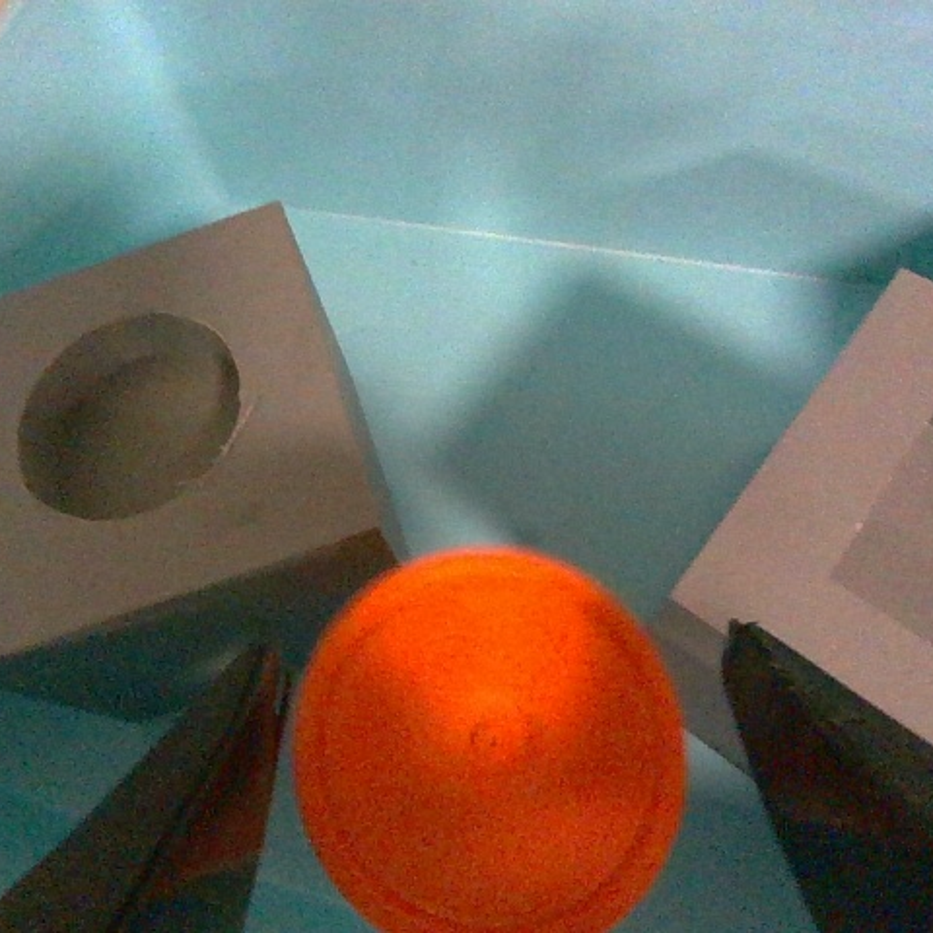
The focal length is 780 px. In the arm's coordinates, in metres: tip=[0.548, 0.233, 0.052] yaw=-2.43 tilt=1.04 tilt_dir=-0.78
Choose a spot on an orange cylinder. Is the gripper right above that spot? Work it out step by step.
Orange cylinder: at (486, 741)
Where the gripper would land: (466, 649)
Error right in the image ≈ 0.002 m
Error up in the image ≈ -0.012 m
Image right, in the arm's axes = (cos(yaw), sin(yaw)) = (cos(-2.43), sin(-2.43)) = (-0.757, -0.653)
Image up, in the arm's axes = (-sin(yaw), cos(yaw)) = (0.653, -0.757)
Move = error right × image right + error up × image up = 0.002 × (-0.757, -0.653) + (-0.012) × (0.653, -0.757) = (-0.009, 0.008) m
New position = tip + move = (0.548, 0.233) + (-0.009, 0.008) = (0.539, 0.241) m
Length of the move = √((-0.009)² + 0.008²) = 0.012 m
Lined up (within 0.02 m)? 0.012 < 0.02, so yes
